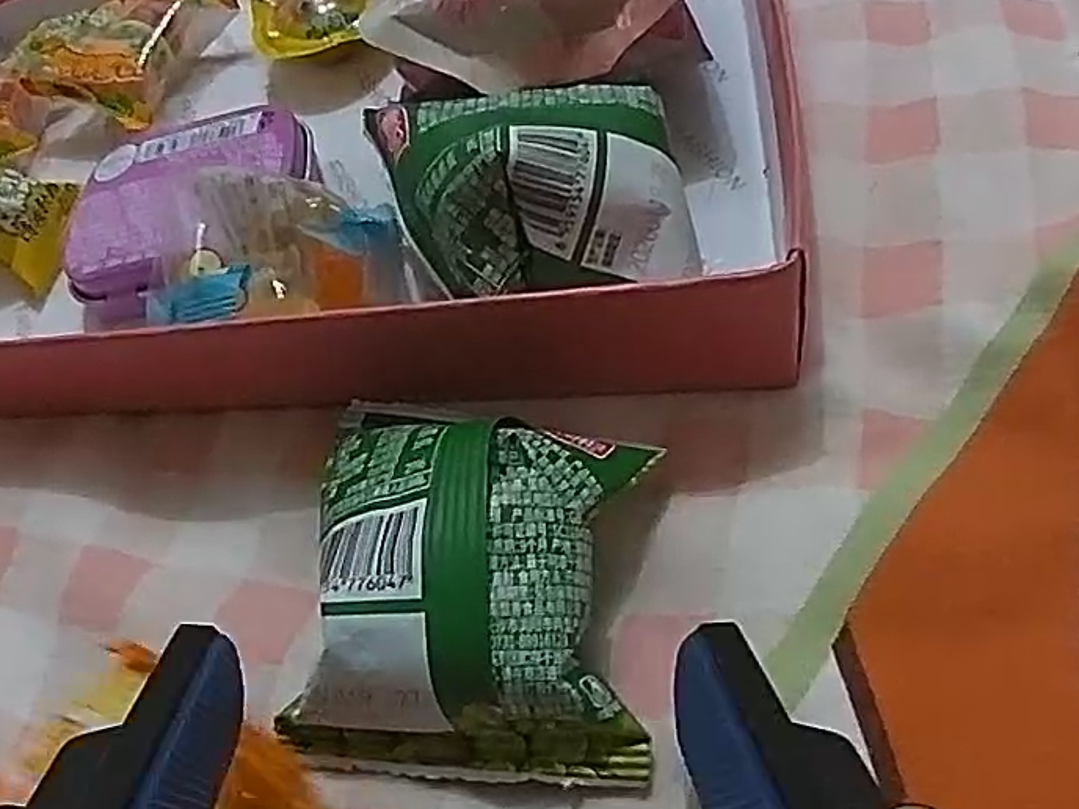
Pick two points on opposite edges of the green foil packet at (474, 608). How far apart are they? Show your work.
Actual span ≈ 5.4 cm
Endpoints: (461, 781), (489, 418)
Span in pixels = √((489 − 461)² + (781 − 418)²) = 364 px
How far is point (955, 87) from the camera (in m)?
0.179
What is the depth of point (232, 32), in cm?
26.8
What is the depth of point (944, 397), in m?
0.149
